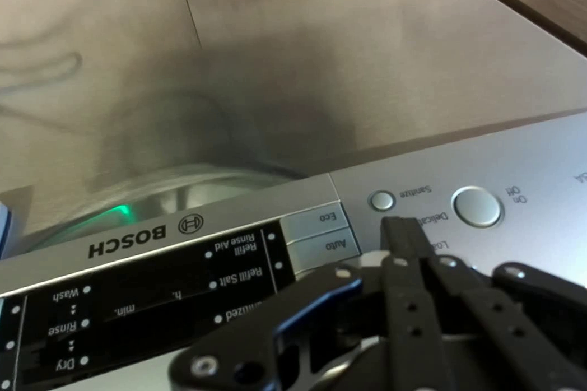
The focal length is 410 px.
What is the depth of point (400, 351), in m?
0.081
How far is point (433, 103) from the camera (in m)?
0.260
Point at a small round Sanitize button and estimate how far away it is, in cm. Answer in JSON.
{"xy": [382, 201], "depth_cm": 19.3}
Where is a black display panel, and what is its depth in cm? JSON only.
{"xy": [152, 302], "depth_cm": 17.0}
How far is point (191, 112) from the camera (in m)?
0.283
